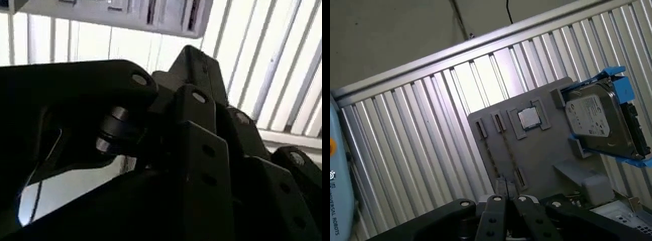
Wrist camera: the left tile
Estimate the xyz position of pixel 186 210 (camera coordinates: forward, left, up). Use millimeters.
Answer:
(72, -5, -16)

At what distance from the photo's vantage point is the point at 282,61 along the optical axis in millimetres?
384

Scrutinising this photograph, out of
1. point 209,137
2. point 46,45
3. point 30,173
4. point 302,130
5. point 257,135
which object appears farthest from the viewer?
point 302,130

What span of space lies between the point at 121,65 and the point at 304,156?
0.062 meters

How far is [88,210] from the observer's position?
7.5 centimetres

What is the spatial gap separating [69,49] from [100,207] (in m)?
0.331

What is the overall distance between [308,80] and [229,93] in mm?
81

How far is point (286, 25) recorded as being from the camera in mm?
362

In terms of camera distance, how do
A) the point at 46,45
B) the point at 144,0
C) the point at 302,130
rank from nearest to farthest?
the point at 144,0, the point at 46,45, the point at 302,130

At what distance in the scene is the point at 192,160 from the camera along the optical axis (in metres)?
0.086

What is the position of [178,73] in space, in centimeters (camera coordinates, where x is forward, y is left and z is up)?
(14.3, -0.6, 1.7)

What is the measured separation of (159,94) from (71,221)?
0.175 feet

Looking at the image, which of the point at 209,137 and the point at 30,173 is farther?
the point at 209,137

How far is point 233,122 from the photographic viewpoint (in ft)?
0.398

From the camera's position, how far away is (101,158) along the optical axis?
110 mm

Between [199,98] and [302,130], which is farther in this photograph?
[302,130]

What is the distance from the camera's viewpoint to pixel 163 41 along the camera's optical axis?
37.6 cm

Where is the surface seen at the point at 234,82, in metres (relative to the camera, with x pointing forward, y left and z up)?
(0.401, -0.075, 0.039)

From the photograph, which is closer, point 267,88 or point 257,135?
point 257,135

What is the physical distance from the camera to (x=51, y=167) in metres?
0.100

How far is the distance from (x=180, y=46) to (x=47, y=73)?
294 millimetres

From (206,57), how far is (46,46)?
0.879 ft

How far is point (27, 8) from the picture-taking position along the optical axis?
0.355 metres
